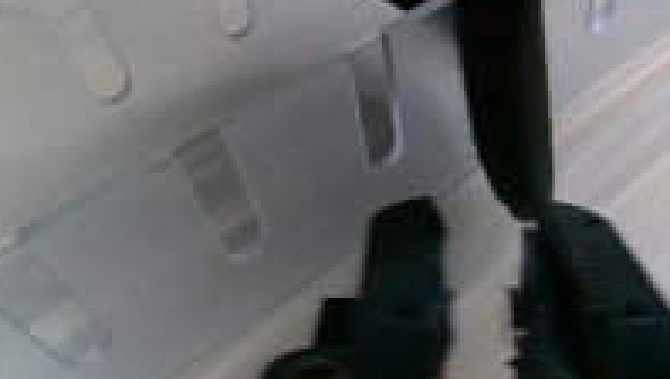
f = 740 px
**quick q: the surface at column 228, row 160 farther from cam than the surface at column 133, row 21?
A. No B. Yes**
A

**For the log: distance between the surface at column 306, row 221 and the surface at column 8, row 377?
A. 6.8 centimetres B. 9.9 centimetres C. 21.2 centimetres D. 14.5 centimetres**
A

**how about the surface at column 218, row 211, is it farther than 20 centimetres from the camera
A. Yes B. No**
B

